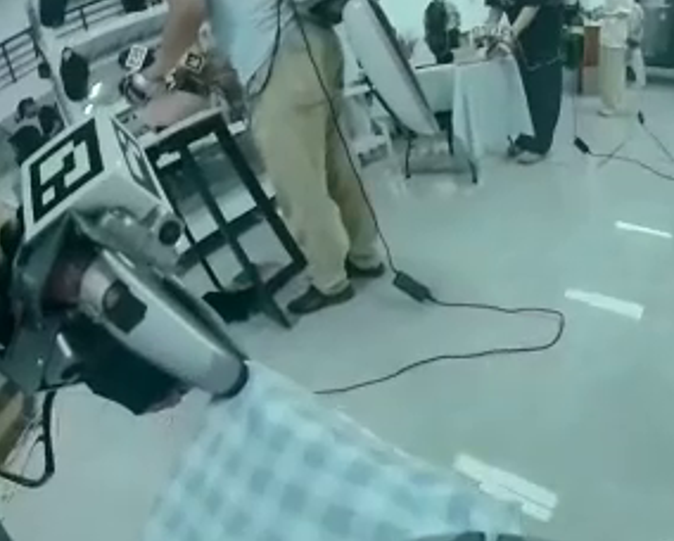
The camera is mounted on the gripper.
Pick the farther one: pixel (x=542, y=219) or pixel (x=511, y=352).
Pixel (x=542, y=219).
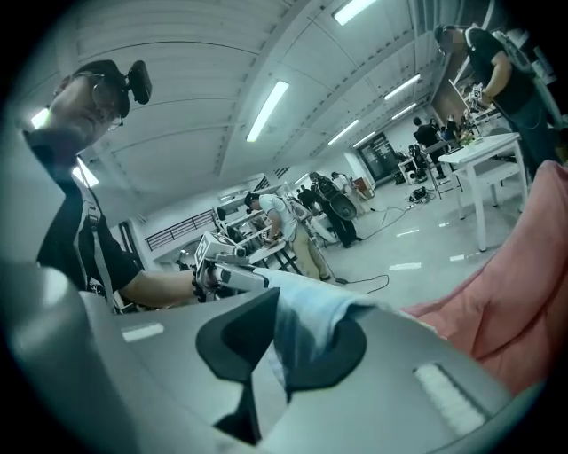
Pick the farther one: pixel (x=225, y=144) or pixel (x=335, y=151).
Pixel (x=335, y=151).
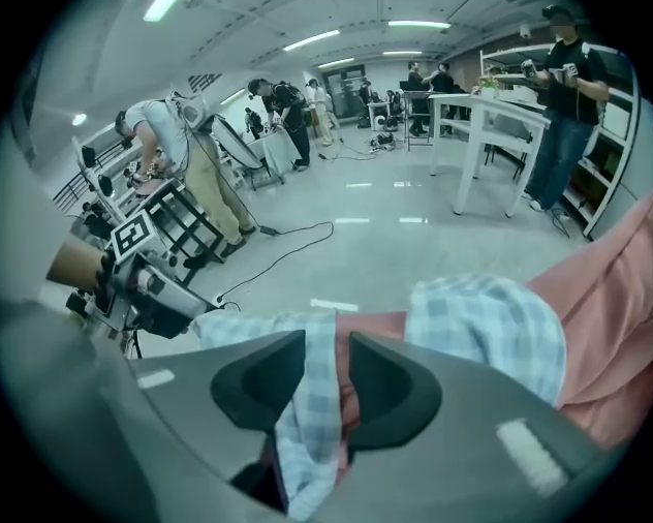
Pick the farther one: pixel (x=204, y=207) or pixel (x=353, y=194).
Pixel (x=353, y=194).
